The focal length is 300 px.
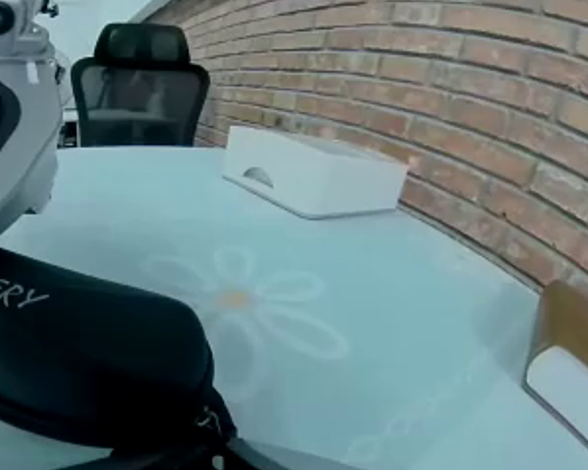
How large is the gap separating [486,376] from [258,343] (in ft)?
0.594

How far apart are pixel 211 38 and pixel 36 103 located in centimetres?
136.5

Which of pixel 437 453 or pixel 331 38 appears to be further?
pixel 331 38

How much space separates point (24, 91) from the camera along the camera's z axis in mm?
110

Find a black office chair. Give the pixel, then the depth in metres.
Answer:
(136,81), 0.983 metres

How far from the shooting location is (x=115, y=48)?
2.959 feet

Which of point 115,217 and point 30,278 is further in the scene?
point 115,217

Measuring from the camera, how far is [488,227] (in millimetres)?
525

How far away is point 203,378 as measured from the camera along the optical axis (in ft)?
0.336

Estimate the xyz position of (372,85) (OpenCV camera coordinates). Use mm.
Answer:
(186, -342, 683)

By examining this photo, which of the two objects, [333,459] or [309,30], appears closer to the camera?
[333,459]

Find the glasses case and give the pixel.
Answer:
(65, 341)

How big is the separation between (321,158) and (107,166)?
350mm

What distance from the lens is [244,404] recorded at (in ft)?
0.430

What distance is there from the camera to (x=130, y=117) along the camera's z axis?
1.003 meters

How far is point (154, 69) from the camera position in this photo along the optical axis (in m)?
1.003

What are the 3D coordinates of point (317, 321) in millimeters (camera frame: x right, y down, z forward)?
(18, 61, 209)

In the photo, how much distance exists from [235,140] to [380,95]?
0.386m

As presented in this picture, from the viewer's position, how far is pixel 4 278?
0.081 meters
